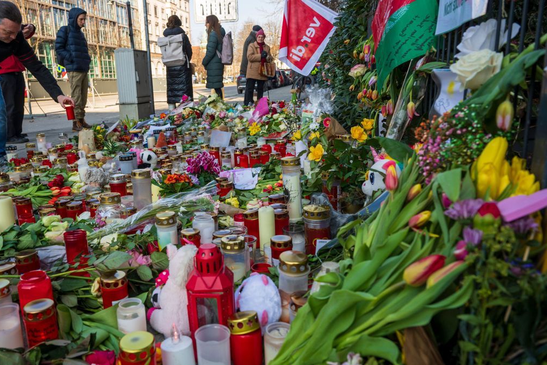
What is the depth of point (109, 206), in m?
2.320
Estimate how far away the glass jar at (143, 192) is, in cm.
261.7
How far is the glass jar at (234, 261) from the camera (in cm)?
165.8
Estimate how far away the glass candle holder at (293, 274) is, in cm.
143.8
